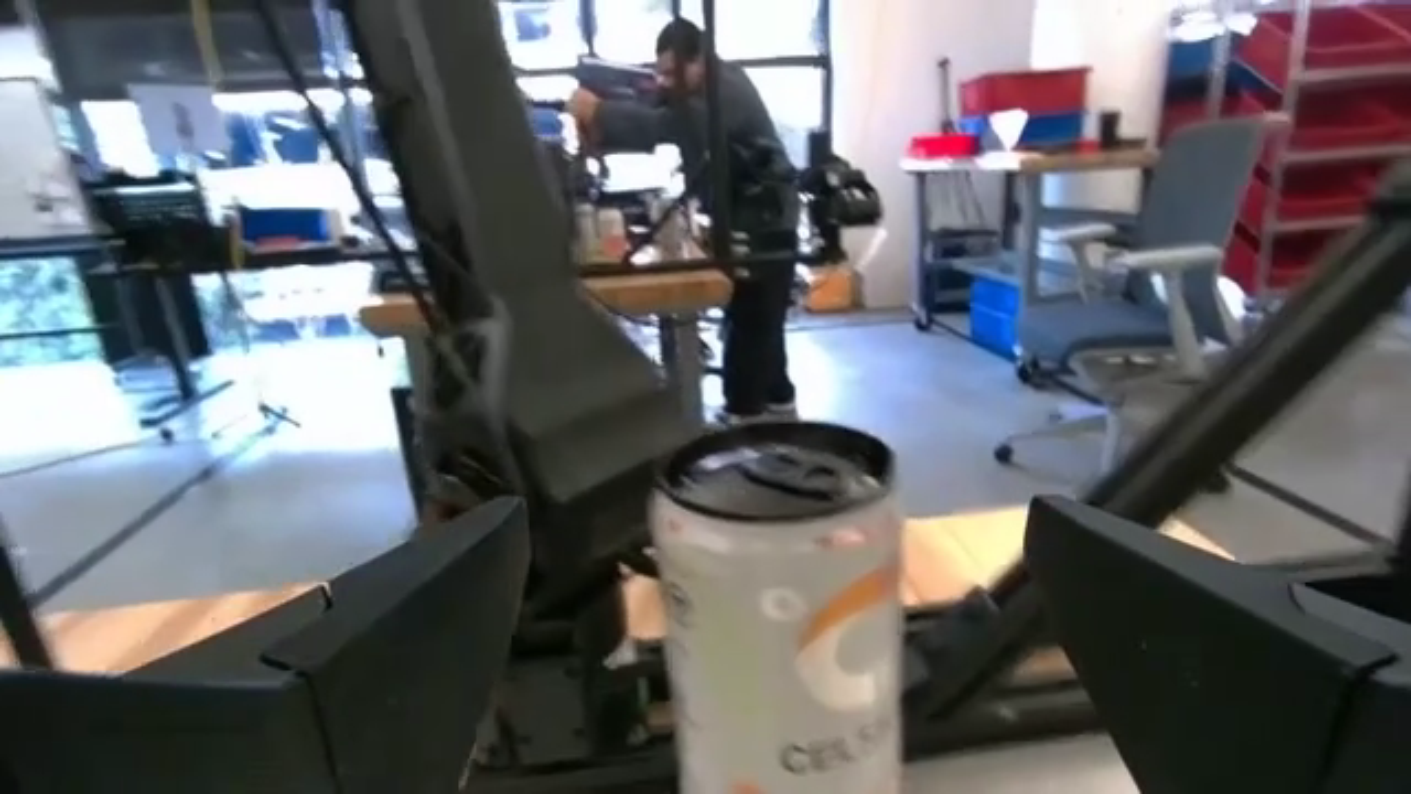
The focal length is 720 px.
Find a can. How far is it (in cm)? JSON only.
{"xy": [777, 519], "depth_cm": 14.5}
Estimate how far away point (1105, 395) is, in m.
2.120
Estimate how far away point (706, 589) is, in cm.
15.3
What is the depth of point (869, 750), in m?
0.163
